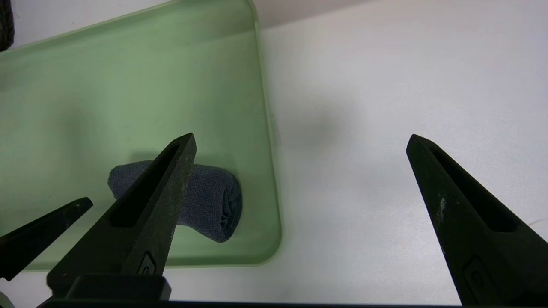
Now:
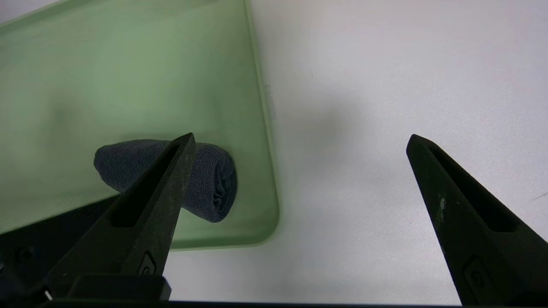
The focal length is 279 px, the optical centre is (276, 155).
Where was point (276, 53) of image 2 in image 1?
[281, 85]
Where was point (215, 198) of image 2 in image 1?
[222, 220]
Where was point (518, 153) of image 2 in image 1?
[503, 182]
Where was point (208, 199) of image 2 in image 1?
[217, 220]
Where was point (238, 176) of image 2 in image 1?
[243, 197]
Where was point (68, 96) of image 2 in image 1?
[83, 118]
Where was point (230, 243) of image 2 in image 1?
[235, 261]
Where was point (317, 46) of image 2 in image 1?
[319, 80]
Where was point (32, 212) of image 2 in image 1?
hidden
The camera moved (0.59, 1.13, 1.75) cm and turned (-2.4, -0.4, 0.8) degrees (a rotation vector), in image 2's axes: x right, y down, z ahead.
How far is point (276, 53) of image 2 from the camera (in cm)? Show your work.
Match in image 1: (281, 85)
Lens distortion: small
Without the rotation = (281, 85) rotated by (2.4, 0.4, -0.8) degrees = (282, 72)
Disparity in y = 72 − 53 = 19 px
Pixels from centre = 72 − 155 = -83 px
Depth = (focal length × move down − pixels from centre × move ahead) ÷ disparity = (279 × 1.13 − (-83) × 1.75) ÷ 19 = (315.27 − (-145.25)) ÷ 19 = 460.52 ÷ 19 = 24.2 cm
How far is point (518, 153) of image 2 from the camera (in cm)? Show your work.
Match in image 1: (503, 182)
Lens distortion: small
Without the rotation = (503, 182) rotated by (2.4, 0.4, -0.8) degrees = (506, 167)
Disparity in y = 167 − 153 = 14 px
Pixels from centre = 167 − 155 = 12 px
Depth = (focal length × move down − pixels from centre × move ahead) ÷ disparity = (279 × 1.13 − 12 × 1.75) ÷ 14 = (315.27 − 21) ÷ 14 = 294.27 ÷ 14 = 21.0 cm
